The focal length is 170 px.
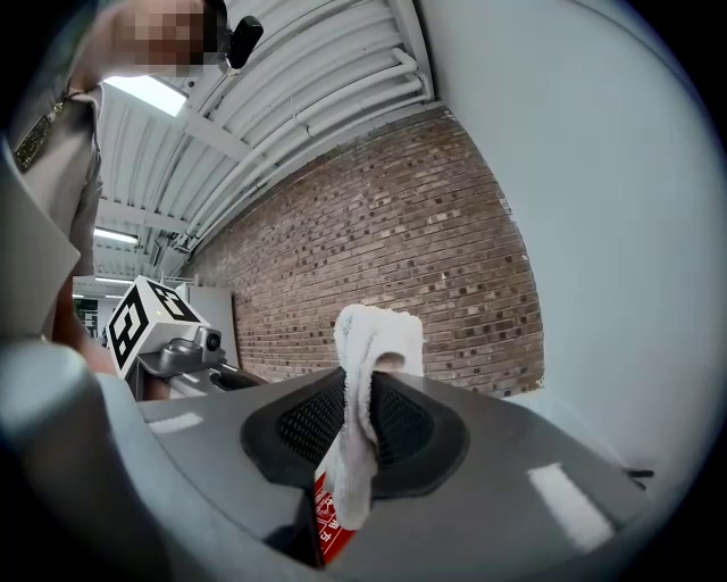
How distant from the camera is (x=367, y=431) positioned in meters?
0.091

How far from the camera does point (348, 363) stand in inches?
3.92

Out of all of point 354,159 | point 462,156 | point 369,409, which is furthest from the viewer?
point 354,159

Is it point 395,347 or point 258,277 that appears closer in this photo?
point 395,347

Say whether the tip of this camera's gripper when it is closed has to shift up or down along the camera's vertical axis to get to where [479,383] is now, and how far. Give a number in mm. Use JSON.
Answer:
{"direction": "down", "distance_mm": 527}

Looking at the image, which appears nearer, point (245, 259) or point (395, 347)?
point (395, 347)

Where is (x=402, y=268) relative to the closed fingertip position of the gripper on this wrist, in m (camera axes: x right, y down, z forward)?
(0.265, -0.161, 0.960)

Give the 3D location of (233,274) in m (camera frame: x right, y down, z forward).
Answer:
(-1.583, -0.142, 1.843)

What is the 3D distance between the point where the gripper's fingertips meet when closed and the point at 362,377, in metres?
0.013

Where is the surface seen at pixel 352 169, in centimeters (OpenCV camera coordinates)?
(-7.4, -95.8, 126.6)

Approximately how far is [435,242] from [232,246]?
234.0 cm

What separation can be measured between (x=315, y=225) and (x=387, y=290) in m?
0.814

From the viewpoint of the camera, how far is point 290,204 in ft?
4.968

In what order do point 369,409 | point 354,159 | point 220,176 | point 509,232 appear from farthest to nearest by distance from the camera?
point 220,176
point 354,159
point 509,232
point 369,409

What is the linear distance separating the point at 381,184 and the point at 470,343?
122.1 cm

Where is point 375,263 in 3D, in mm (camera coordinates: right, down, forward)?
(91, -153, 1140)

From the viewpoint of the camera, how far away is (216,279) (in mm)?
2057

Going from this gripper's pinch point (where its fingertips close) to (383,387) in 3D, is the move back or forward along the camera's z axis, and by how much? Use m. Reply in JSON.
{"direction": "back", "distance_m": 0.020}

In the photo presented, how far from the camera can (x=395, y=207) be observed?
3.632 feet

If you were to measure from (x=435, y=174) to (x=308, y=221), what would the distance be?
1.060 meters

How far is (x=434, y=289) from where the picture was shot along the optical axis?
3.223ft

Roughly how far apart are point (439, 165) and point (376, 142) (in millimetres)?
586

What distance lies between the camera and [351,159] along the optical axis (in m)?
1.280

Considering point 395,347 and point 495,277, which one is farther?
point 495,277

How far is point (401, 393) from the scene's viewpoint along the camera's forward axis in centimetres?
7.3

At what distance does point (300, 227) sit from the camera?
143.0 centimetres

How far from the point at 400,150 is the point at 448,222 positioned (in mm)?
709
